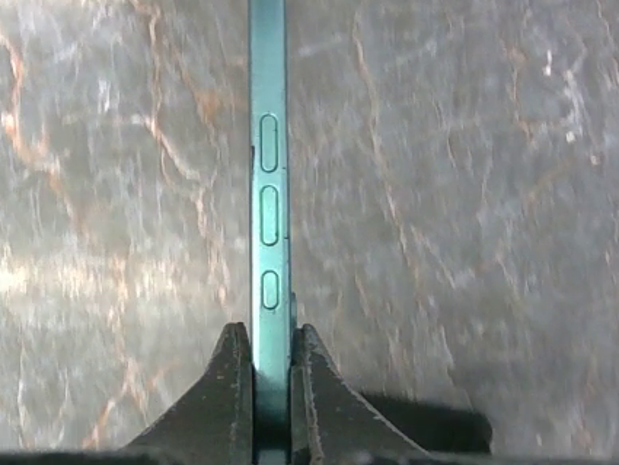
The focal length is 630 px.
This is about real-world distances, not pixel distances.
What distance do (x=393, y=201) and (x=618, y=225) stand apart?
105 millimetres

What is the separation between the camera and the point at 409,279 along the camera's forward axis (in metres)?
0.299

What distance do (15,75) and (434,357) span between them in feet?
0.772

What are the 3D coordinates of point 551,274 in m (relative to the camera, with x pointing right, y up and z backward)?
(0.114, -0.020, -0.300)

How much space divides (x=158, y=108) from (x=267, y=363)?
0.662ft

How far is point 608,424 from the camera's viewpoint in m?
0.311

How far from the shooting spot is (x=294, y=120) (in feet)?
0.945

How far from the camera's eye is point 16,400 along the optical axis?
0.303 metres

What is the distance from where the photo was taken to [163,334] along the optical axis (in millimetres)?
300

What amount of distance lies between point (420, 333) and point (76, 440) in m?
0.179

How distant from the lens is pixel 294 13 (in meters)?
0.282

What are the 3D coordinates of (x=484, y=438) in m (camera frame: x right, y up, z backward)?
(0.086, -0.101, -0.308)

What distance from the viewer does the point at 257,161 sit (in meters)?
0.121

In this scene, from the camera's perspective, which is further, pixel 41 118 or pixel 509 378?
pixel 509 378

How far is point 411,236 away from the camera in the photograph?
29.6cm

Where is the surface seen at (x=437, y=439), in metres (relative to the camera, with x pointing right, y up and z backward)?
(0.063, -0.101, -0.306)

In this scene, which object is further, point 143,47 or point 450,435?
point 450,435

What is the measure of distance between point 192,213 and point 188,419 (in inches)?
8.35

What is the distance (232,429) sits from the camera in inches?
3.30

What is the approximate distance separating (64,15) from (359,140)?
0.143 m

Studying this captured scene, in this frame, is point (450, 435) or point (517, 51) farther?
point (450, 435)
